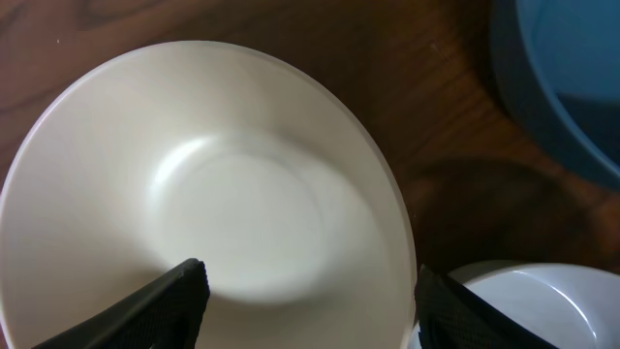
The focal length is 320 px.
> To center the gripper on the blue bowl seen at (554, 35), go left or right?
right
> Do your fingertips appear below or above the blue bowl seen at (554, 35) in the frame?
below
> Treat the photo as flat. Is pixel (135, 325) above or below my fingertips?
below
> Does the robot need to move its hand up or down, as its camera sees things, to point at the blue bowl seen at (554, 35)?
up
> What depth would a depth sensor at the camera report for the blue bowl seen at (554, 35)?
approx. 15.3 centimetres
